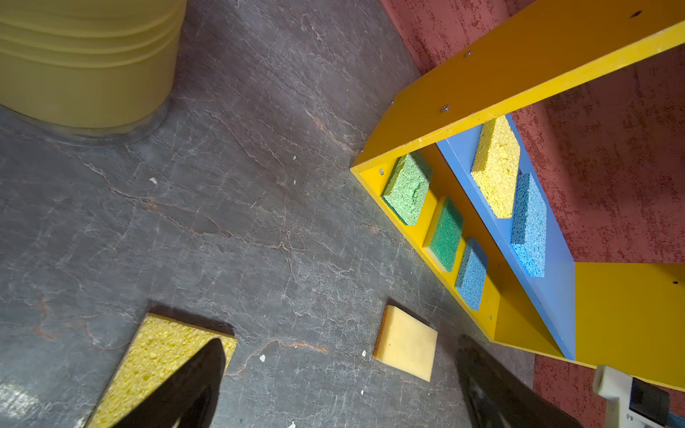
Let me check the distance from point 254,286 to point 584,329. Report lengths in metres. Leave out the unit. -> 0.599
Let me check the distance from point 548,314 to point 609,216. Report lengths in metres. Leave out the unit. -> 0.388
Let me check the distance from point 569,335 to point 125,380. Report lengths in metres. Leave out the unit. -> 0.631
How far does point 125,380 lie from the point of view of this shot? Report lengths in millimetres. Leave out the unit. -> 173
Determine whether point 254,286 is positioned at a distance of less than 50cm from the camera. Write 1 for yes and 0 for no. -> 1
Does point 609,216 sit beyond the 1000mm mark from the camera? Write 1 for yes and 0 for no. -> 0
